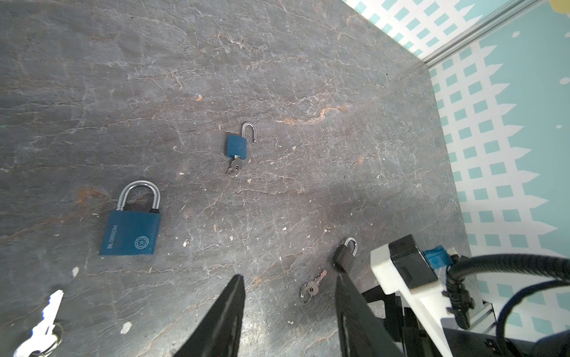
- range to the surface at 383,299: 24.7 centimeters.
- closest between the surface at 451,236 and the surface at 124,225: The surface at 124,225.
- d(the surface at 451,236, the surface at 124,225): 66.6 centimeters.
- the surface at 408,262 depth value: 16.7 centimeters.
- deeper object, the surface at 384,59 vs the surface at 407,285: The surface at 384,59.
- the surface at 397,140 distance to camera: 47.3 centimeters.
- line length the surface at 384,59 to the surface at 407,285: 53.6 centimeters.
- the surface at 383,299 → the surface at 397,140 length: 34.5 centimeters.
